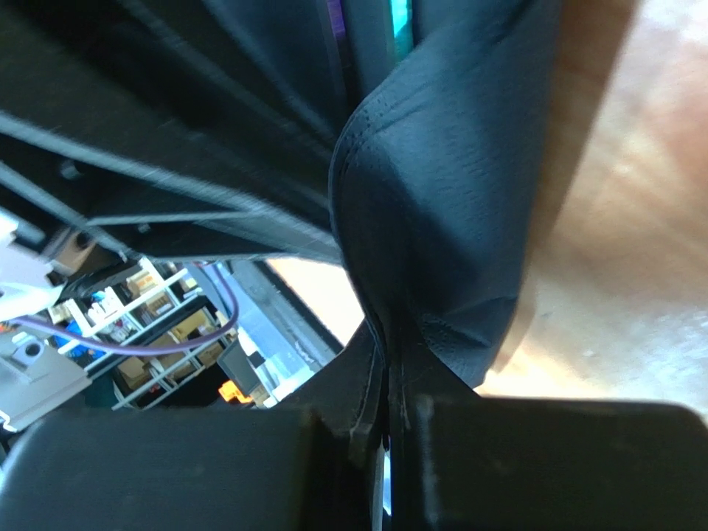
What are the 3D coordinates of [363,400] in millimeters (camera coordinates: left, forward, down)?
(-2, 79, 22)

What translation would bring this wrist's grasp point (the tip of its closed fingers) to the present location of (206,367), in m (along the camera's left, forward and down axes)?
(1.365, 4.370, 0.933)

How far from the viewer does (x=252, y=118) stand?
0.386 ft

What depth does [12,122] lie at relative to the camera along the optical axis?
93 millimetres

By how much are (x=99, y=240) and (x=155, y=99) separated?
0.159 ft

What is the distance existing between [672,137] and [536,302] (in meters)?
0.060

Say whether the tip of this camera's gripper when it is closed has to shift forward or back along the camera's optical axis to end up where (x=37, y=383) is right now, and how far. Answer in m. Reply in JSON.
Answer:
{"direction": "forward", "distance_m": 0.811}

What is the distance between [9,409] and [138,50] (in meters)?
0.925

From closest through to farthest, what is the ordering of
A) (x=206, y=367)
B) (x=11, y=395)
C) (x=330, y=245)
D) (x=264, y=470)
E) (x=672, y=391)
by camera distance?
(x=264, y=470) < (x=672, y=391) < (x=330, y=245) < (x=11, y=395) < (x=206, y=367)

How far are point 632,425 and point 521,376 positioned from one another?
0.126 metres

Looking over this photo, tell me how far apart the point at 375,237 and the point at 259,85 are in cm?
4.6

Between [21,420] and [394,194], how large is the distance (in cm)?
93.4

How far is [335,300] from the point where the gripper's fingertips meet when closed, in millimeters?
136

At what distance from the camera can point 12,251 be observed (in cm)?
41.7

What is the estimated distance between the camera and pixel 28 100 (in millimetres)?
93

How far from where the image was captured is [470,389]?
0.279 ft

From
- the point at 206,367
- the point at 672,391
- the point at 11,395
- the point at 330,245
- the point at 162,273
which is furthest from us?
the point at 206,367

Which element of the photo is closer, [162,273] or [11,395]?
[11,395]

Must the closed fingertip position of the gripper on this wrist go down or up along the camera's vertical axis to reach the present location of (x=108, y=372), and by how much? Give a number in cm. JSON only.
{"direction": "down", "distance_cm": 92.3}

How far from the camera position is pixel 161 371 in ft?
14.264

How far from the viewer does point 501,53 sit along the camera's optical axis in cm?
7.7

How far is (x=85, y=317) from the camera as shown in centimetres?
405.7

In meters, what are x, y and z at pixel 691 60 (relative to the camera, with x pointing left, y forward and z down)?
(-0.045, 0.059, -0.027)

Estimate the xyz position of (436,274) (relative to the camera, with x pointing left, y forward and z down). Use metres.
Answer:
(-0.021, 0.122, 0.002)

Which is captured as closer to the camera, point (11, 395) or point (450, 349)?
point (450, 349)

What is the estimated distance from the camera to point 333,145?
0.407ft

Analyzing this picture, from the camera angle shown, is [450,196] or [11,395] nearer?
[450,196]
